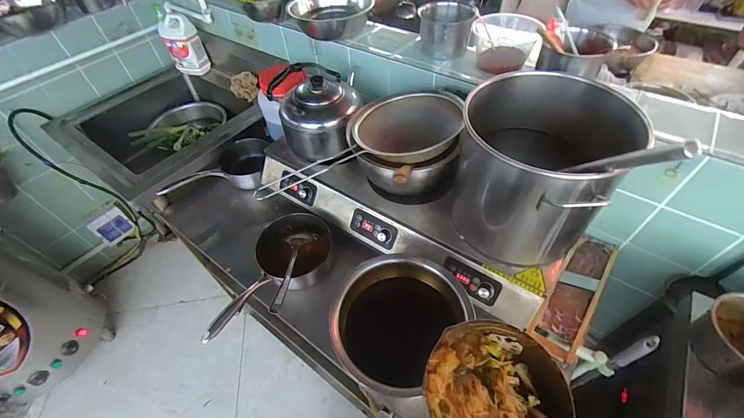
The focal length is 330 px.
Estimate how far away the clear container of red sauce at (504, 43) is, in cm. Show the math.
Edge pixels: (473, 26), (543, 26)
True size ≈ 18.4 cm
Size in pixels = 543 - 473 = 70 px
Distance = focal length · true size / size in pixels = 330 · 18.4 / 70 = 86.7 cm
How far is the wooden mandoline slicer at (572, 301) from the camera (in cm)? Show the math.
Edge pixels: (597, 239), (553, 358)
True size ≈ 31.0 cm
Size in pixels = √((597 - 553)² + (358 - 239)²) = 127 px
Distance = focal length · true size / size in pixels = 330 · 31.0 / 127 = 80.6 cm
